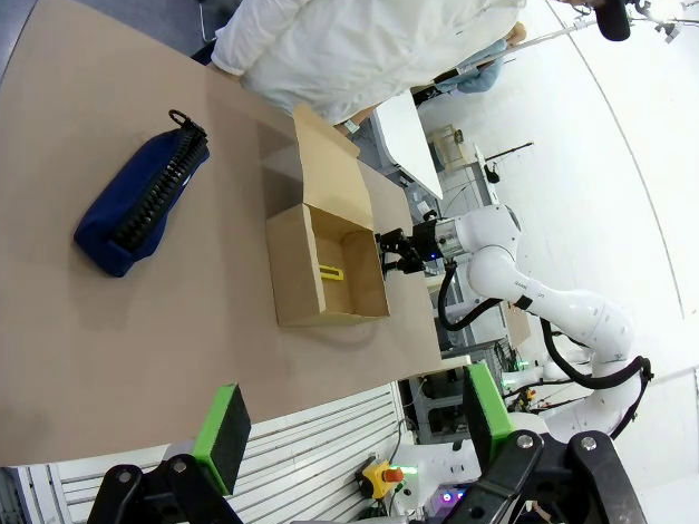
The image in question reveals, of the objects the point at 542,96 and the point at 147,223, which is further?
the point at 542,96

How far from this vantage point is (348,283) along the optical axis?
856 millimetres

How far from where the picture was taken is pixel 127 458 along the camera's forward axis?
44.1 centimetres

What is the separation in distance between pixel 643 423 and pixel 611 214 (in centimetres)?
224.2

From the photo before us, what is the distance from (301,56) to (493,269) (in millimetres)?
577

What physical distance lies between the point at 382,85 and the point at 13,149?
72.3 cm

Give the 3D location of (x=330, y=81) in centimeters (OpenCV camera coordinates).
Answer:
(-3.9, -37.2, 77.8)

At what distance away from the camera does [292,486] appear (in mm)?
714

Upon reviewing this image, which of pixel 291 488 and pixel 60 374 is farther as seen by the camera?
pixel 291 488

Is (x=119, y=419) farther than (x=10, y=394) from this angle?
Yes

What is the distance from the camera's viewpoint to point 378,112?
4.533 feet

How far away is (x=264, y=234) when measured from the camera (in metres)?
0.668

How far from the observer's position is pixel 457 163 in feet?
13.746

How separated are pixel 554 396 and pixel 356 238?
309.5cm

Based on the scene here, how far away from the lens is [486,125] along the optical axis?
4.486 m

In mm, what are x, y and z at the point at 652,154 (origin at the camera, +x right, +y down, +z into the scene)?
(3277, -1175, 3380)

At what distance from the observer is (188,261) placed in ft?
1.680
